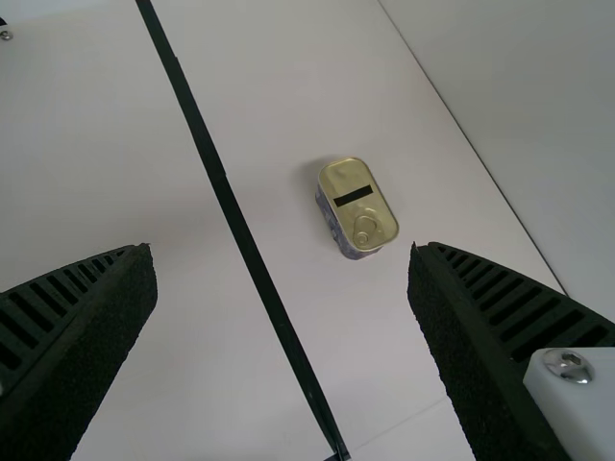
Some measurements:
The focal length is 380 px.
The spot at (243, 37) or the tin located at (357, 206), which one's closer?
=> the tin located at (357, 206)
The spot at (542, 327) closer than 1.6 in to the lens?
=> no
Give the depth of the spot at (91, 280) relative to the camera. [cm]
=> 9.4 cm
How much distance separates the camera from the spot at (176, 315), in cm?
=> 37.3 cm
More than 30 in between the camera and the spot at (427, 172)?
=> no
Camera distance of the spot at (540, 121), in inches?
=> 15.0 in
